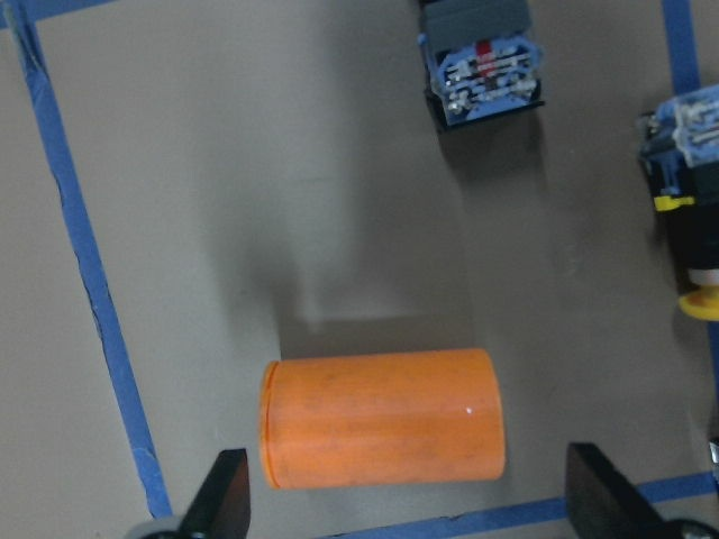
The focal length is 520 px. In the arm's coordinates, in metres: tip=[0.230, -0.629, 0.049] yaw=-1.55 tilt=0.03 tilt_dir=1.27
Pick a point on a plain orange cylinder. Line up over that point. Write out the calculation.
Plain orange cylinder: at (383, 432)
Spot straight below the gripper: (402, 445)
Error right in the image ≈ -0.006 m
Error up in the image ≈ 0.004 m
Image right, in the arm's axes = (cos(yaw), sin(yaw)) = (cos(-1.55), sin(-1.55)) = (0.021, -1.000)
Image up, in the arm's axes = (-sin(yaw), cos(yaw)) = (1.000, 0.021)
Move = error right * image right + error up * image up = -0.006 * (0.021, -1.000) + 0.004 * (1.000, 0.021) = (0.004, 0.006) m
Target = tip + move = (0.230, -0.629) + (0.004, 0.006) = (0.234, -0.623) m
Distance to move = sqrt(0.004^2 + 0.006^2) = 0.007 m
Lined up before moving (within 0.02 m)? 0.007 < 0.02, so yes
